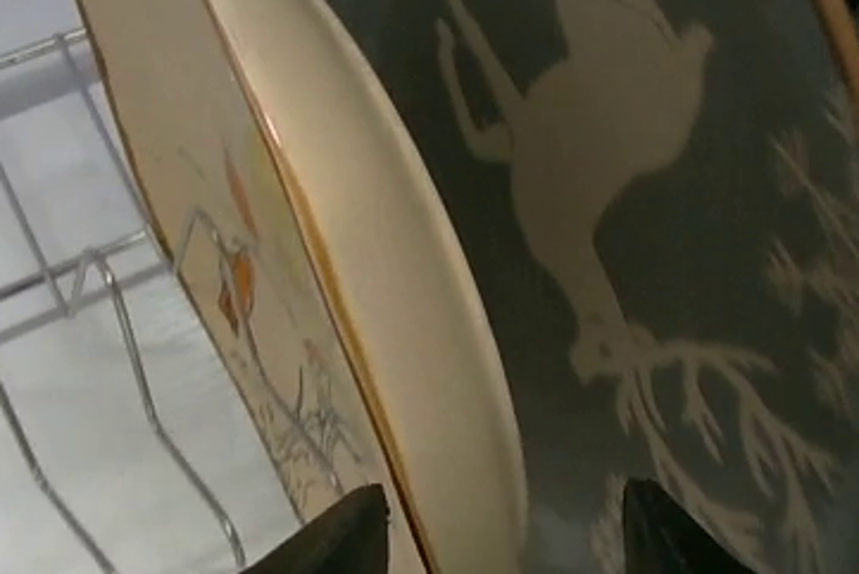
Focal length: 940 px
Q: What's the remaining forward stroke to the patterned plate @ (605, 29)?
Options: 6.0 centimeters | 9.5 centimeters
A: 6.0 centimeters
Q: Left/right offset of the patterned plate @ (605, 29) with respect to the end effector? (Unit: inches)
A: right 0.7 inches
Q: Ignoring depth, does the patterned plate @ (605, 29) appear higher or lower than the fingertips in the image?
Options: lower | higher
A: higher
